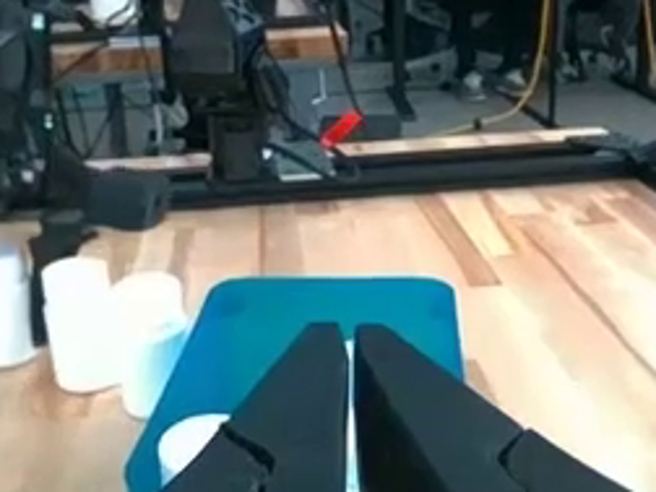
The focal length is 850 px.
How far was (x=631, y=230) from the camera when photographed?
26.65 inches

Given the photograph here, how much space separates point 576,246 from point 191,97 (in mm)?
348

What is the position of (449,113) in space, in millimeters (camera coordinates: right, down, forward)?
(518, -577, 3687)

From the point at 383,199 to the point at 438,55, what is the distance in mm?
3386

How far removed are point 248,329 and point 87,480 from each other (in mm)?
112

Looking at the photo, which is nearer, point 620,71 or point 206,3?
point 206,3

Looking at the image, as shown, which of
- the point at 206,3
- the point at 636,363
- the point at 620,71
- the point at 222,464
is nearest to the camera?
the point at 222,464

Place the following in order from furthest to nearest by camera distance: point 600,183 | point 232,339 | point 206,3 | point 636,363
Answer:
point 600,183
point 206,3
point 636,363
point 232,339

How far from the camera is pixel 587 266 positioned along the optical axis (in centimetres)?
61.8

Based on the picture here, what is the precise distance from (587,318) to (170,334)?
0.884 ft

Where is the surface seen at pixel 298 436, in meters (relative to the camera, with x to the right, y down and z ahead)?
(-0.003, 0.016, 0.074)

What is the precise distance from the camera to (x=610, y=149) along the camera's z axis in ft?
2.687

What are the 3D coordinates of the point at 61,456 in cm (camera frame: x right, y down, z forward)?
(-13.6, 10.7, 42.6)

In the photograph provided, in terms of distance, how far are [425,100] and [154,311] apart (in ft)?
11.706

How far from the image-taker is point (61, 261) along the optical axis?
0.476 meters

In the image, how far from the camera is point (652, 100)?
4169 mm

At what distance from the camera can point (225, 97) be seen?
0.746m

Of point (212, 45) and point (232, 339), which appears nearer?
point (232, 339)

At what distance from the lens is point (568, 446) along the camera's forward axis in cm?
42.3

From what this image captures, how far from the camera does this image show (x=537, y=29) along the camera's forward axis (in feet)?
12.744

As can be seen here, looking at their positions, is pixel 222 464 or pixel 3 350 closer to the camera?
pixel 222 464

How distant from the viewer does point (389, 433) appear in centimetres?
8.2

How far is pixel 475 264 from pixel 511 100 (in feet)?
11.230
